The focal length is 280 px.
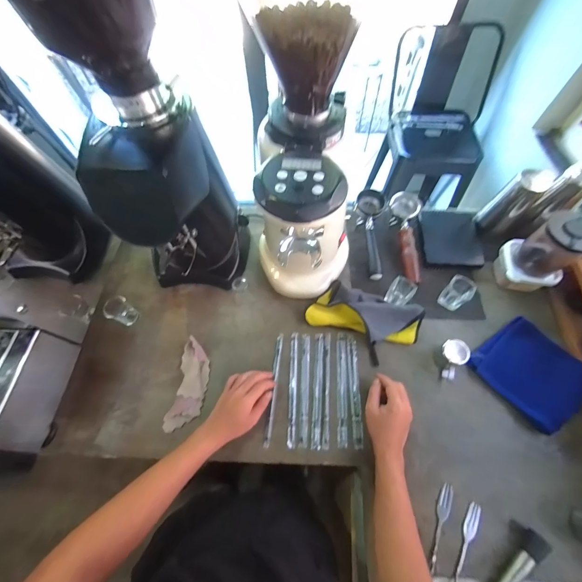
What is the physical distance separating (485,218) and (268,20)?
629 millimetres

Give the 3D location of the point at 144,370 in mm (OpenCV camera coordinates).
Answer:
(-301, 164, 581)

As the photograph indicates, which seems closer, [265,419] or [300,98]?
[300,98]

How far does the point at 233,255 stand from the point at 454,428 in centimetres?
56.6

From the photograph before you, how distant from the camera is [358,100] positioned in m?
2.145

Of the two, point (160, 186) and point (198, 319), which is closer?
point (160, 186)

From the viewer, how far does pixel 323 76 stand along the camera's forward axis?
315mm

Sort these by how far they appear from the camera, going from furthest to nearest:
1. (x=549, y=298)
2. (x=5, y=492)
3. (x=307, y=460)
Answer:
(x=5, y=492) > (x=549, y=298) > (x=307, y=460)

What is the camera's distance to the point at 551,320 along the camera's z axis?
1.988ft

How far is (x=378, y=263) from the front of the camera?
2.145 feet

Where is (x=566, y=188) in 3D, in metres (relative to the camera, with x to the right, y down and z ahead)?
(0.579, -0.215, 0.584)

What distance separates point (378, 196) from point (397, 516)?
60.9 centimetres

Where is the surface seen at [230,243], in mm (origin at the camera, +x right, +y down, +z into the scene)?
(-134, -105, 629)

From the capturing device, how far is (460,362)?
52.5 cm

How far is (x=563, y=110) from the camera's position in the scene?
83.8 centimetres

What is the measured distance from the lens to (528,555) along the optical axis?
420 millimetres

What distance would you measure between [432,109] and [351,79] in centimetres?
118.1

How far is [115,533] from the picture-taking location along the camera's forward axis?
33.4cm

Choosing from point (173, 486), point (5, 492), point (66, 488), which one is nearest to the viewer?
point (173, 486)

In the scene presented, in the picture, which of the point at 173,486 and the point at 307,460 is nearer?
the point at 173,486

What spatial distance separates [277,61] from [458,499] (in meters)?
0.706

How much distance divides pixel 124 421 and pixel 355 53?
2.421 m

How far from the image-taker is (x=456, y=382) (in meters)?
0.541
